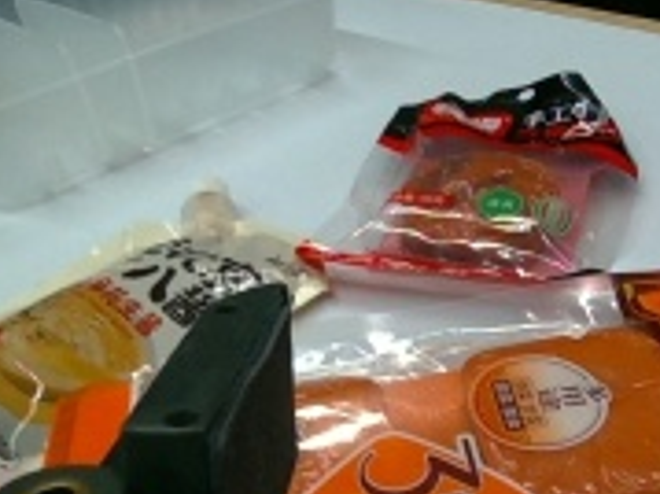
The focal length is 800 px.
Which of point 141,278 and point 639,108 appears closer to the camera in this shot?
point 141,278

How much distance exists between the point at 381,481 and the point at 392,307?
10.2 centimetres

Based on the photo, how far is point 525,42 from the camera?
0.49 meters

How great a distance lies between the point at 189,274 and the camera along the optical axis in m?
0.29

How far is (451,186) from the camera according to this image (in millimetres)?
305

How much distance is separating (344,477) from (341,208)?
0.560 feet

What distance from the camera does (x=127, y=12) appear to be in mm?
526

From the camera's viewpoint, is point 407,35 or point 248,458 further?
point 407,35

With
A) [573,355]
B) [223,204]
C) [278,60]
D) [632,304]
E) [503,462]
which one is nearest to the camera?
[503,462]

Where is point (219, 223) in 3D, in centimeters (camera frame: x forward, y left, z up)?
(33.0, 4.3, 0.9)

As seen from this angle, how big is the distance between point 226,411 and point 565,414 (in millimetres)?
144

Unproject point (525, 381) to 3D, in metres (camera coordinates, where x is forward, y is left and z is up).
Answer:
(0.210, -0.053, -0.036)

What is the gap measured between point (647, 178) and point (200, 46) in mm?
228

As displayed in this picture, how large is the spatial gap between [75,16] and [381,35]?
0.19 meters

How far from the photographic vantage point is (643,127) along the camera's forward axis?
37.3cm

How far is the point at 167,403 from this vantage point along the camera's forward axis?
0.07m

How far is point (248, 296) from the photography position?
100 millimetres

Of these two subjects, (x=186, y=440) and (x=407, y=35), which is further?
(x=407, y=35)

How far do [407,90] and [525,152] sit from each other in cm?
14.4

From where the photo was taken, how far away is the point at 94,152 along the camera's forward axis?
40.5 centimetres

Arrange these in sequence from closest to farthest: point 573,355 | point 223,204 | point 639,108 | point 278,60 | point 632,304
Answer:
point 573,355
point 632,304
point 223,204
point 639,108
point 278,60

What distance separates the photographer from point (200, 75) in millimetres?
425

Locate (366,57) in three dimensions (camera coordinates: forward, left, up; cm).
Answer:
(50.7, -2.4, 11.8)
